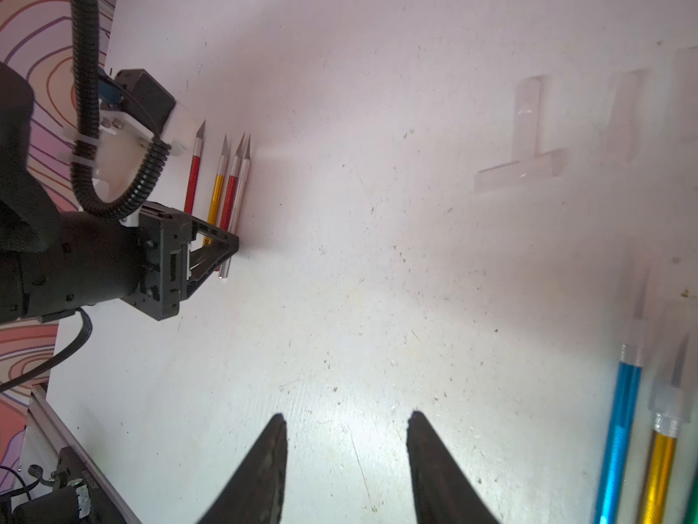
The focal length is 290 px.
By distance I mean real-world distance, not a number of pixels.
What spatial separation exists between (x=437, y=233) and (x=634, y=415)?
0.426 ft

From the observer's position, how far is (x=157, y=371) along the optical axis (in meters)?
0.348

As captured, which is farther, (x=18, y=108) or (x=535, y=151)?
(x=535, y=151)

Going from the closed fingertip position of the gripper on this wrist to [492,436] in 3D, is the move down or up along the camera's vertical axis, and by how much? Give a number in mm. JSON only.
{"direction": "down", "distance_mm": 43}

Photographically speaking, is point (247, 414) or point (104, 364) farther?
point (104, 364)

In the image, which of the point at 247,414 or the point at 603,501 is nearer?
the point at 603,501

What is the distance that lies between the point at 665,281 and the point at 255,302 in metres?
0.279

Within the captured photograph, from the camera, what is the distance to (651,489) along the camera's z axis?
0.132 metres

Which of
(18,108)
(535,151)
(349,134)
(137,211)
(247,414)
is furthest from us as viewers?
(247,414)

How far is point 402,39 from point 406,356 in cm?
22.4

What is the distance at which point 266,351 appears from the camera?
0.869ft

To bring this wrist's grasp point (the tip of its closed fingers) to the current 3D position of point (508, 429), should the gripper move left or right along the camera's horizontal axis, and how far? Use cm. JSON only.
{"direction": "right", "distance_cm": 9.0}

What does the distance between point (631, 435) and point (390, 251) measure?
154mm

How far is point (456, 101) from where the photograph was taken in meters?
0.201

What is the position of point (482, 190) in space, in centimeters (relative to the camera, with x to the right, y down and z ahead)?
(8.5, -4.2, 18.7)

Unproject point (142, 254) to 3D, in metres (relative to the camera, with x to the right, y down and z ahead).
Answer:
(-0.142, -0.005, 0.202)

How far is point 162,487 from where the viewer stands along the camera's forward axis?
32.1 centimetres

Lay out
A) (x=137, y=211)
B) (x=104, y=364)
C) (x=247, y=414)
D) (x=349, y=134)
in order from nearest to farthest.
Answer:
(x=137, y=211)
(x=349, y=134)
(x=247, y=414)
(x=104, y=364)

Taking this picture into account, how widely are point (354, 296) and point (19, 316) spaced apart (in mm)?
194

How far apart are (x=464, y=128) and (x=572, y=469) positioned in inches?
7.56

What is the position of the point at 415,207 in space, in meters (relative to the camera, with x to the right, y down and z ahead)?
(0.047, -0.036, 0.208)

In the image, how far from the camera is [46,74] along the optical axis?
20.42 inches

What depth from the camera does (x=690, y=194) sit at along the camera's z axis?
5.47 inches

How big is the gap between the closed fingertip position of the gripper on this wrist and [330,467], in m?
0.157

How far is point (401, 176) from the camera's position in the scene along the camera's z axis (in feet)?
0.710

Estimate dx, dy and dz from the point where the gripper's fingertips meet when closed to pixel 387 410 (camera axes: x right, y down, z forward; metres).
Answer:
(0.026, 0.045, 0.108)

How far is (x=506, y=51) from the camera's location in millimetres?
188
